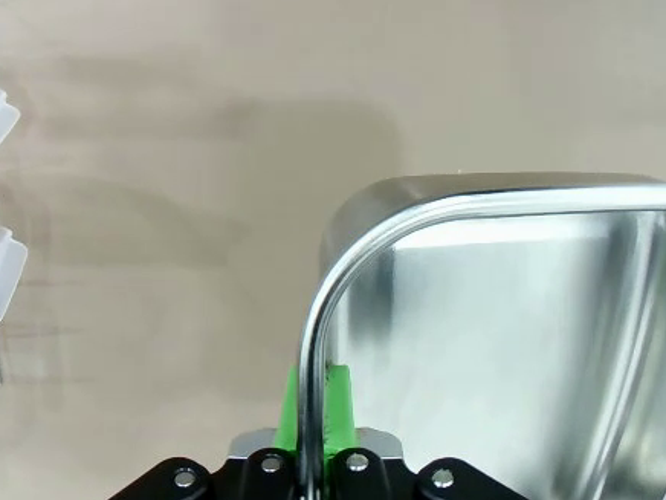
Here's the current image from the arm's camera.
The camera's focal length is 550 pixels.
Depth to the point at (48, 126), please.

0.312 meters

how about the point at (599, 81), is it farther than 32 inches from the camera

no

